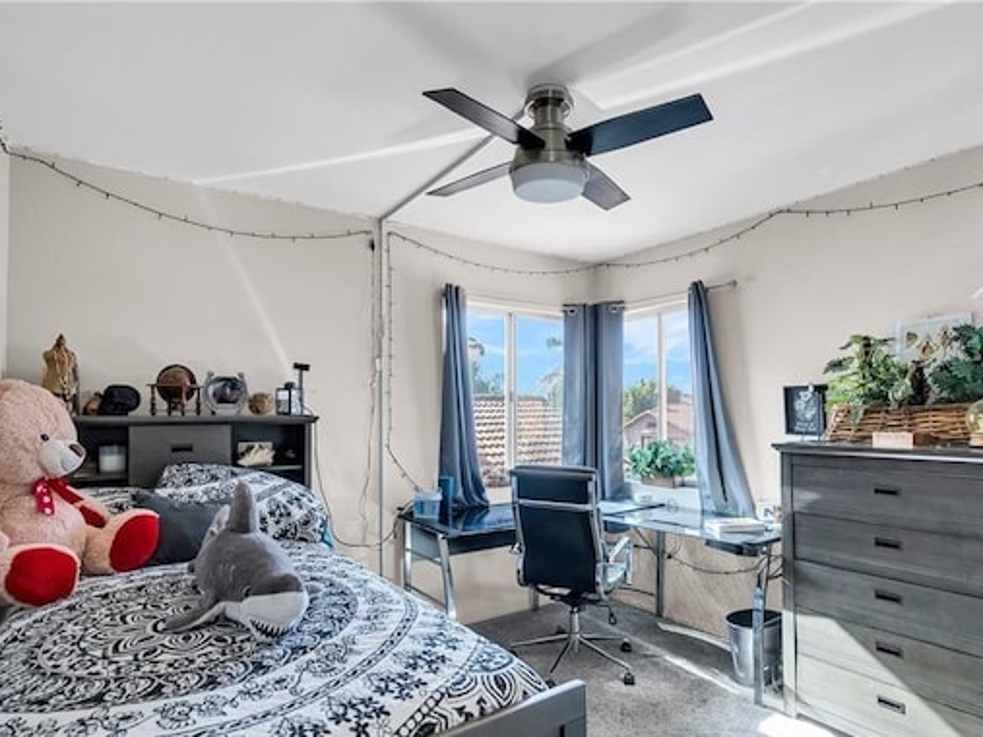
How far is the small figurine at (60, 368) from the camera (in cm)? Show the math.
Edge pixels: (60, 333), (76, 413)
Physical size ≈ 33.0 cm
Size in pixels = √((76 − 60)² + (413 − 333)²) = 82 px
Focal length ≈ 580 px
Depth = focal length × physical size / size in pixels = 580 × 33.0 / 82 = 233.4 cm
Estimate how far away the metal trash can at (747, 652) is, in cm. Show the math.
Edge pixels: (749, 608), (749, 686)
Physical size ≈ 38.2 cm
Size in pixels = 686 − 608 = 78 px
Depth = focal length × physical size / size in pixels = 580 × 38.2 / 78 = 284.1 cm
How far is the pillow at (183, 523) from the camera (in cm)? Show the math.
Edge pixels: (133, 504), (224, 504)
Physical size ≈ 34.6 cm
Size in pixels = 224 − 133 = 91 px
Depth = focal length × physical size / size in pixels = 580 × 34.6 / 91 = 220.5 cm
